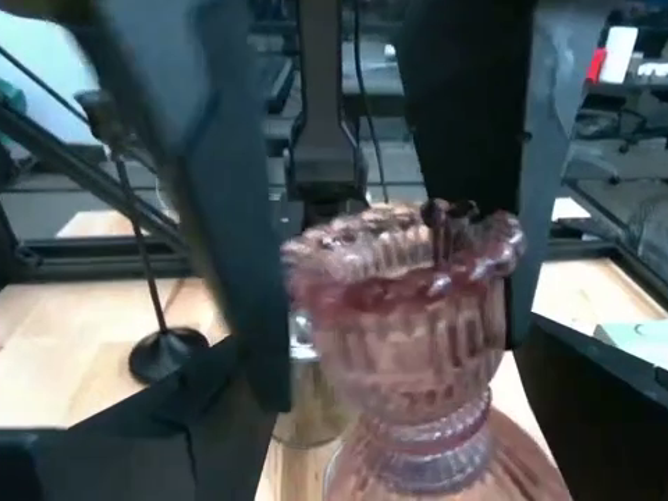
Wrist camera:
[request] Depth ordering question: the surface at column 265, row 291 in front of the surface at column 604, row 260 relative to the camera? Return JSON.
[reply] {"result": true}
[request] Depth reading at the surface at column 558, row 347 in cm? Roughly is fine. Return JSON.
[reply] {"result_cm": 8}
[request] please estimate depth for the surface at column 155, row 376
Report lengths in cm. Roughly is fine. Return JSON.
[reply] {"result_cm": 40}
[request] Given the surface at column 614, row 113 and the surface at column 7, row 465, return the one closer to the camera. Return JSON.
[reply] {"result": "surface at column 7, row 465"}
